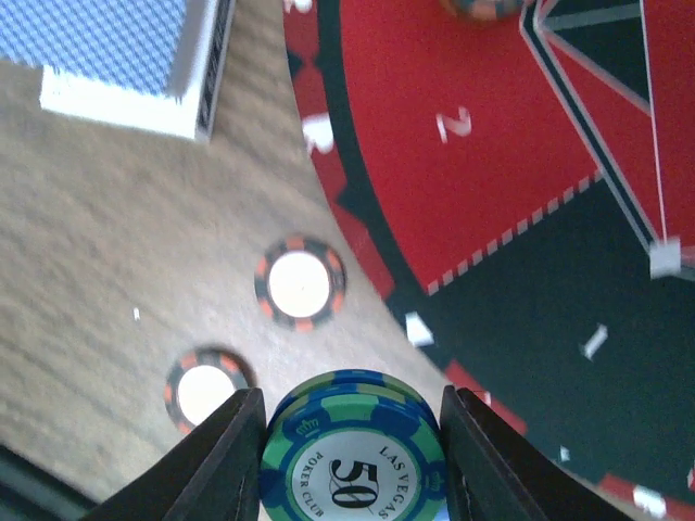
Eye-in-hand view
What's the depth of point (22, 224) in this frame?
Around 7.6 inches.
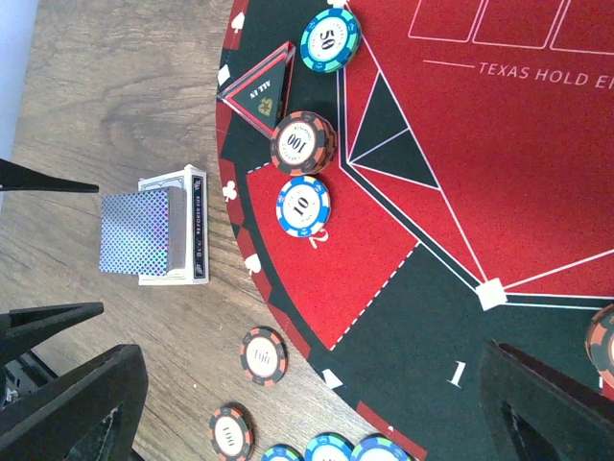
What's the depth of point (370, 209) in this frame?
Around 8.9 inches.
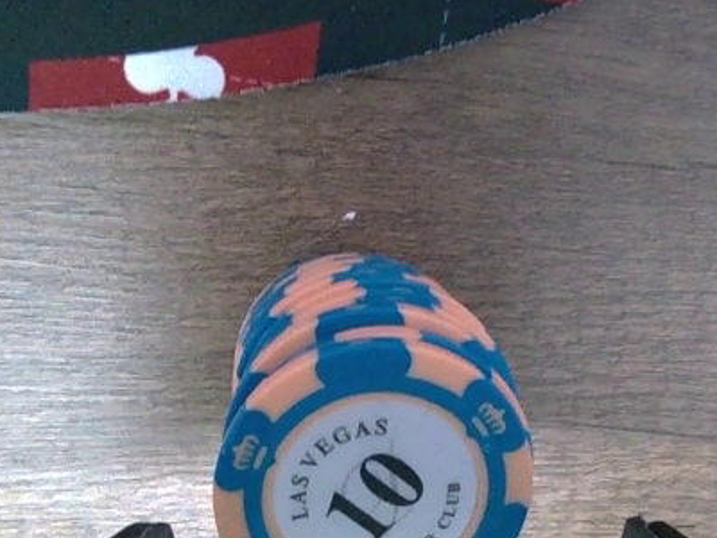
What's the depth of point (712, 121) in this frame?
Around 5.0 inches.
